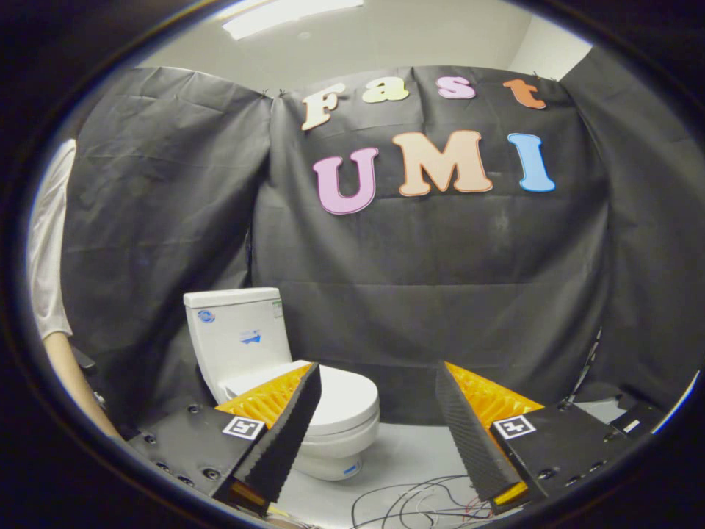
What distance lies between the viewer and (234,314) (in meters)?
0.72

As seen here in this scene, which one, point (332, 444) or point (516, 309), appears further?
point (516, 309)

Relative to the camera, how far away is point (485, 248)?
73.6 cm

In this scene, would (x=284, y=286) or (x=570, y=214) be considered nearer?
(x=570, y=214)

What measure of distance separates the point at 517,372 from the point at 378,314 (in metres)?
0.62

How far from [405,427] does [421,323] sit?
1.867 ft

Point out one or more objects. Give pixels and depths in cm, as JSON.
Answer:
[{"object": "white toilet", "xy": [341, 401], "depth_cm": 47.6}]

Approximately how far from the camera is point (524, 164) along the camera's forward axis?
2.105 feet

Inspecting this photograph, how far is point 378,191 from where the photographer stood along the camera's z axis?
0.88 meters

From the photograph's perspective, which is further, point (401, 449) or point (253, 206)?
point (253, 206)

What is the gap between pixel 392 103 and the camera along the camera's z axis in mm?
836

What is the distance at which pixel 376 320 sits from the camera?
89.6 centimetres

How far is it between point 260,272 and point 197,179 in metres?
0.59

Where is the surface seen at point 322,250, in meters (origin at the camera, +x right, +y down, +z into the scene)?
(-0.127, -0.068, 0.989)

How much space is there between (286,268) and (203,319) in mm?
488

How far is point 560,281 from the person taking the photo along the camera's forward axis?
619 mm

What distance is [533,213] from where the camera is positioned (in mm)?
652

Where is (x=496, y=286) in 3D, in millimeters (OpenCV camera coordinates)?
(495, 83, 726)
